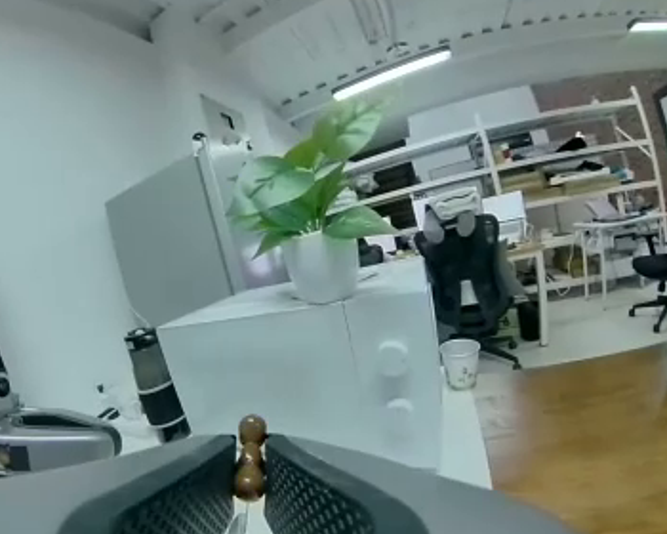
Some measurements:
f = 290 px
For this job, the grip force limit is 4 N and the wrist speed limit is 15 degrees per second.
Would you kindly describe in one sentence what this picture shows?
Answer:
A gripper holds a small, shiny brown object in front of a white box with a potted plant on top, in a bright office or workshop with shelves, desks and chairs in the background.
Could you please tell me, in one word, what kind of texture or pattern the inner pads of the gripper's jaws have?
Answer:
Mesh
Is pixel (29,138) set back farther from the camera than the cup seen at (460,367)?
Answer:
Yep
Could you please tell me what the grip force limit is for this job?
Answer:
The grip force limit for this job is 4 N.
